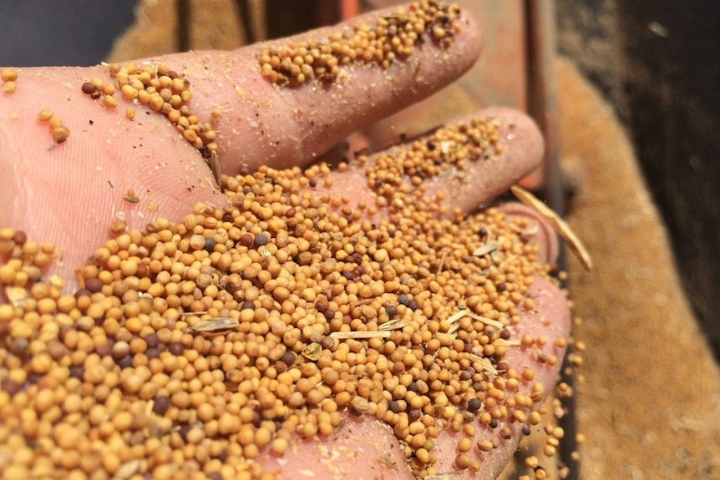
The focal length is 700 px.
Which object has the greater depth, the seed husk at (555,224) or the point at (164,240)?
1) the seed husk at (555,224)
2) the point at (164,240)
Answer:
1) the seed husk at (555,224)
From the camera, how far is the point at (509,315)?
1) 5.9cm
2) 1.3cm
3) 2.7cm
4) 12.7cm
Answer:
4) 12.7cm
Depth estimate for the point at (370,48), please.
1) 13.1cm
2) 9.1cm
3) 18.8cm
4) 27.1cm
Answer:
1) 13.1cm
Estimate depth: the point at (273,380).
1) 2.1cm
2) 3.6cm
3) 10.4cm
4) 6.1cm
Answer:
3) 10.4cm
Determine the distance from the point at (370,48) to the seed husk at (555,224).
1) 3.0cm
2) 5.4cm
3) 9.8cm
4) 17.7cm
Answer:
2) 5.4cm
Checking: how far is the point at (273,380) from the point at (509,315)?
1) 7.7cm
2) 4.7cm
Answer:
2) 4.7cm
